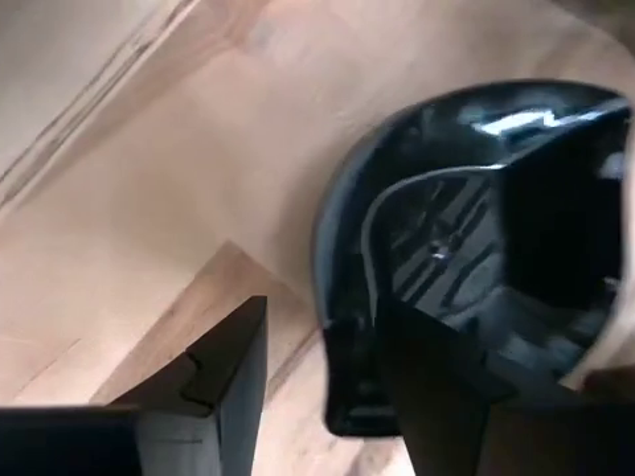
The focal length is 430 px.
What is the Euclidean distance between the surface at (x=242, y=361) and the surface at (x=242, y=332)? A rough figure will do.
1 centimeter
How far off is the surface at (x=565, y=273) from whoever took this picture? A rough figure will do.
12 centimeters
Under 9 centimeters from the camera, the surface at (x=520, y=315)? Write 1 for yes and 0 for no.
0
